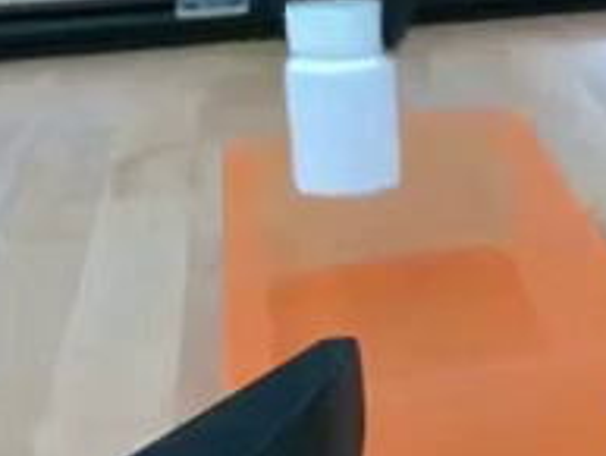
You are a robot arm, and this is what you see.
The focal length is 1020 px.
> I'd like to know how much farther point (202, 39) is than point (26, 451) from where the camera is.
36.0cm
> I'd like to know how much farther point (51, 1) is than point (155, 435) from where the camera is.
41.6cm
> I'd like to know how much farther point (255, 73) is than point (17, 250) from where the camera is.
17.1cm
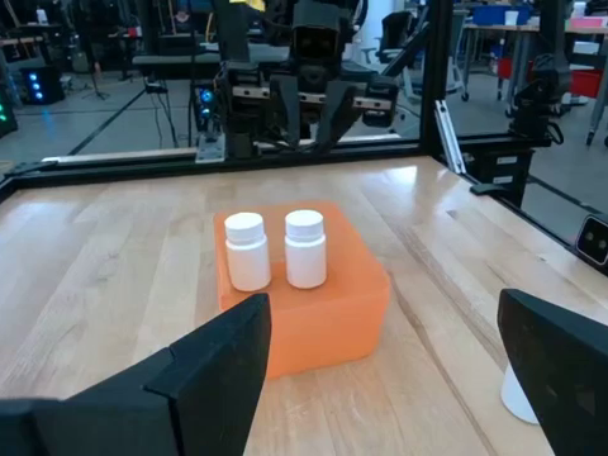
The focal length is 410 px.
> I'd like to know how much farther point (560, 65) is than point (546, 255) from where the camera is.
26.6cm
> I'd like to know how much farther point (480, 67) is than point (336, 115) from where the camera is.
344.9cm
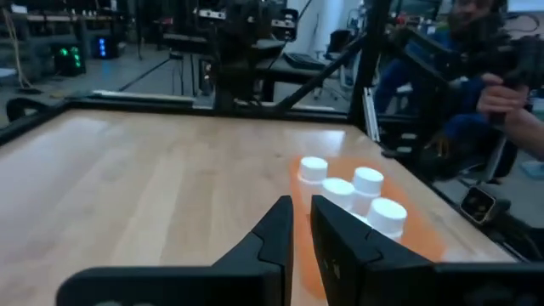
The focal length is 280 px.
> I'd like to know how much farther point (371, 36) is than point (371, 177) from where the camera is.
33.8cm
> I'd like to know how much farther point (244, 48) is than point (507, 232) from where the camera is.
31.1cm
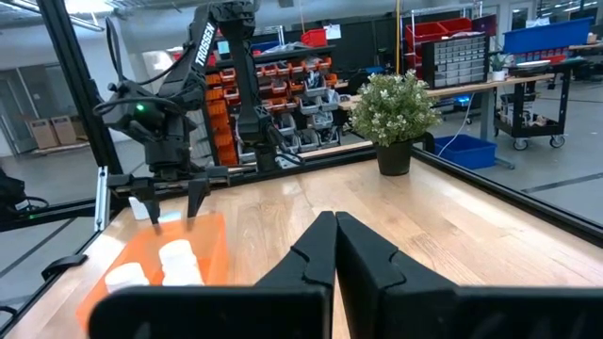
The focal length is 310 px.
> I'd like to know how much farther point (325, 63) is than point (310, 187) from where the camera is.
183.0cm
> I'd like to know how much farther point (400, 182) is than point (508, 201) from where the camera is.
14.4cm
